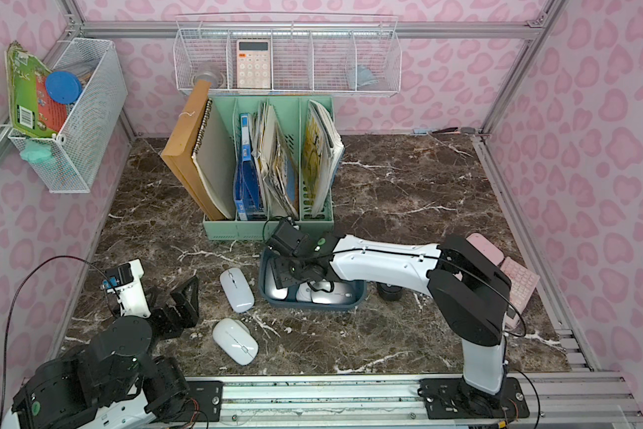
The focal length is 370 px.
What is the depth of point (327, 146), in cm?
84.5
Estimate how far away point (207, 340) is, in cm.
82.6
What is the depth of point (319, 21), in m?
0.977
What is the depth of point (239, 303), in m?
0.875
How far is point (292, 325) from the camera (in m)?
0.847
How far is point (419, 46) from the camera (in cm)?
103.4
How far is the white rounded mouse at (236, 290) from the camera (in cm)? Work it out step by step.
True span ≈ 12.1 cm
Edge pixels: (225, 267), (248, 312)
Span in pixels = √((248 − 225)² + (312 − 267)²) = 51 px
Distance = focal length × true span / span in pixels = 370 × 12.1 / 51 = 87.8 cm
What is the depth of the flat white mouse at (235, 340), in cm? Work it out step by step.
True span ≈ 7.7 cm
Edge pixels: (222, 354), (248, 327)
Span in pixels = √((248 − 222)² + (354 − 327)²) = 37 px
Distance = focal length × true span / span in pixels = 370 × 7.7 / 37 = 77.0 cm
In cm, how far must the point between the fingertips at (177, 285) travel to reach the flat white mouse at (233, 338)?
20.4
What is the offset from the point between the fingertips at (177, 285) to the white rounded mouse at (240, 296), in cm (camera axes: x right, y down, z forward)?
9.2, 8.7, 18.8
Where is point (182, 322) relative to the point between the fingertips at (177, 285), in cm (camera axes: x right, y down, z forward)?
3.3, 3.5, -8.2
